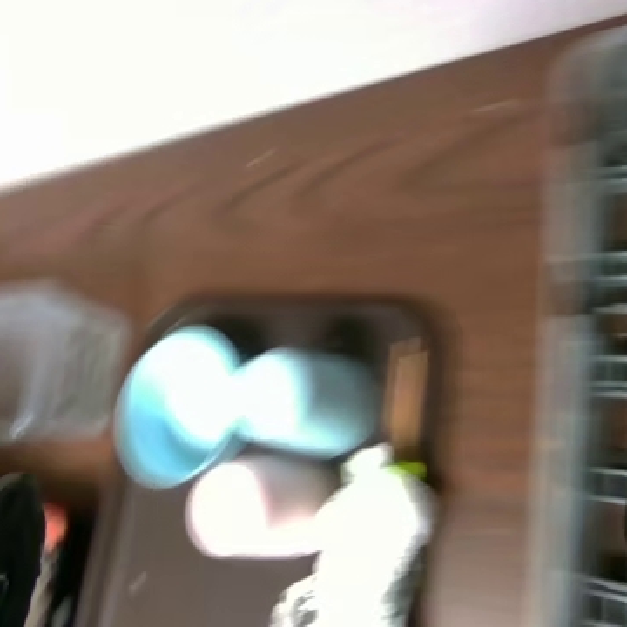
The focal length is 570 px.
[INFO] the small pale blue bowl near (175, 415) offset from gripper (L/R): left 0.142 meters
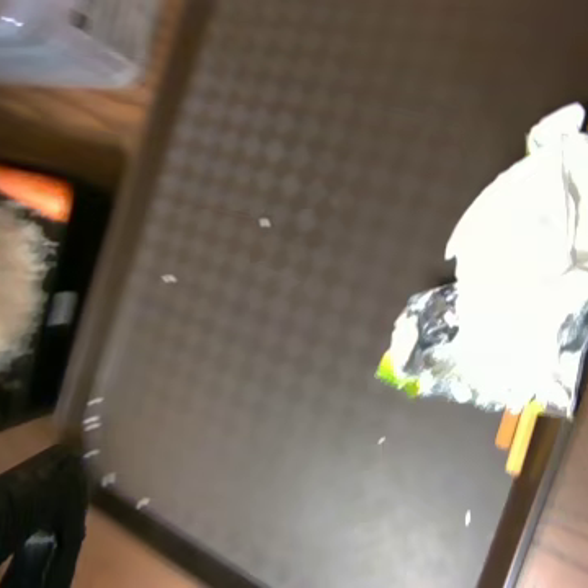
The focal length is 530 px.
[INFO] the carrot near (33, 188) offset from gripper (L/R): left 0.219 meters
